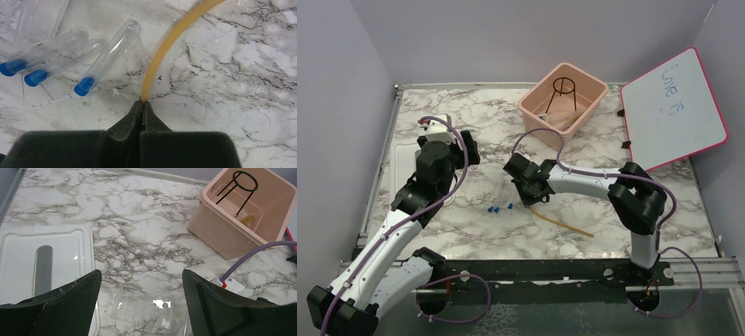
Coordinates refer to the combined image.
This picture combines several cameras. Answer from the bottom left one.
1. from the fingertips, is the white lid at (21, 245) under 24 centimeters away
no
